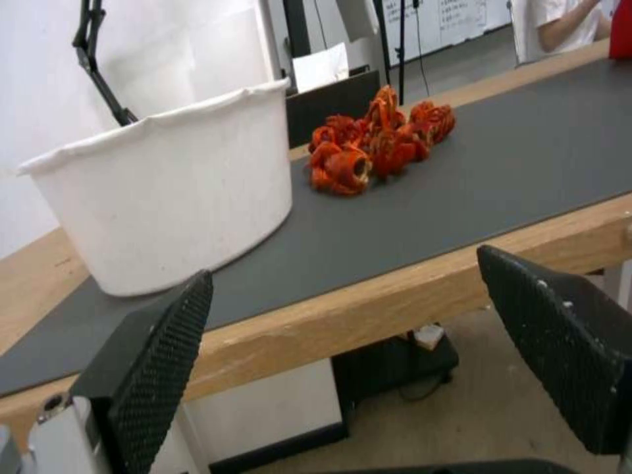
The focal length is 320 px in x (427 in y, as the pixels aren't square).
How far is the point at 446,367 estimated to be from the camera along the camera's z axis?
113.7 cm

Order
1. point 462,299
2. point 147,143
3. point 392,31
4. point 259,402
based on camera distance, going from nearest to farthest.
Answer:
1. point 462,299
2. point 147,143
3. point 259,402
4. point 392,31

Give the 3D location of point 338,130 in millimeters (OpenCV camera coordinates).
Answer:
(27, -103, 402)

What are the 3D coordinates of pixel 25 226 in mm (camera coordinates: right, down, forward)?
(-661, -24, 722)

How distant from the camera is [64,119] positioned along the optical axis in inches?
26.42

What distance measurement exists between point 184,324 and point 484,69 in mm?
3123

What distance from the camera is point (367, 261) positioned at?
0.632ft

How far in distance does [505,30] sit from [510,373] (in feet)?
7.65

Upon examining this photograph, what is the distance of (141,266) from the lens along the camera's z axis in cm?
23.4

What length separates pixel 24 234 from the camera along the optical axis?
2.384 feet

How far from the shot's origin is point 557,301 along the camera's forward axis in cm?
8.3

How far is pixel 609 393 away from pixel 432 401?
1161mm

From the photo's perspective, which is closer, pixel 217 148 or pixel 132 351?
pixel 132 351

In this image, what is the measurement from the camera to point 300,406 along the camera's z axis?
3.554ft

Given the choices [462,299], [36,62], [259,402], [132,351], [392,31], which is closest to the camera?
[132,351]

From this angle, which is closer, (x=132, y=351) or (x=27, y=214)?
(x=132, y=351)

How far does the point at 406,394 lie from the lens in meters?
1.15

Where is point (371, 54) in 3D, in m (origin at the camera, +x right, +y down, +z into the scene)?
(0.430, -1.081, 2.490)

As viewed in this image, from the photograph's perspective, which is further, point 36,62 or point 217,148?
point 36,62

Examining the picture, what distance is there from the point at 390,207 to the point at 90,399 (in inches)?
8.63

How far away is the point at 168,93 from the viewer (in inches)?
29.42

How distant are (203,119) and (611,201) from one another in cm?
23.7

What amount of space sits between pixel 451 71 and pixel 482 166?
2761 millimetres
